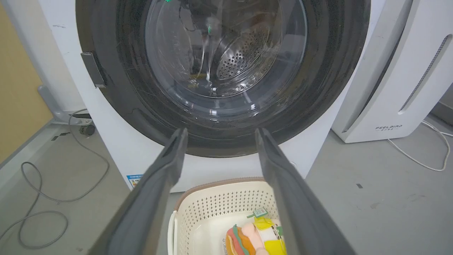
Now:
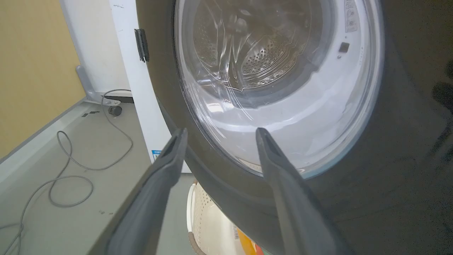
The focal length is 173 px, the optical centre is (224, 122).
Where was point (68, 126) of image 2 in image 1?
[36, 153]
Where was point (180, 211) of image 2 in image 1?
[165, 238]
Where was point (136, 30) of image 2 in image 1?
[82, 55]
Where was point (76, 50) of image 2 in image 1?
[35, 69]
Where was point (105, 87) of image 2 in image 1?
[73, 105]
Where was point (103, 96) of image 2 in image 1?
[72, 115]
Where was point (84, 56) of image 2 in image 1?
[45, 75]
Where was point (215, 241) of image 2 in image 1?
out of view
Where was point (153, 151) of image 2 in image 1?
[128, 177]
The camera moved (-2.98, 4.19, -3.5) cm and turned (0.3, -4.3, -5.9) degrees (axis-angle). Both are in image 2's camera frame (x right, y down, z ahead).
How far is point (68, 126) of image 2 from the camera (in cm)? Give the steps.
Same point in image 1: (36, 153)
Lens distortion: too large to triangulate
Estimated depth ~ 87.8 cm
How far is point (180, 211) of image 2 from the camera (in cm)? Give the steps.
Same point in image 1: (165, 238)
Lens distortion: small
Corrected for the turn = (165, 238) rotated by (-0.3, 4.3, 5.9) degrees = (168, 231)
Parallax in y = 231 - 211 = 20 px
Pixels from centre = 231 - 122 = 109 px
Depth = (focal length * move down - pixels from centre * move ahead) / parallax = (173 * 4.19 - 109 * (-3.5)) / 20 = (724.87 - (-381.5)) / 20 = 1106.37 / 20 = 55.3 cm
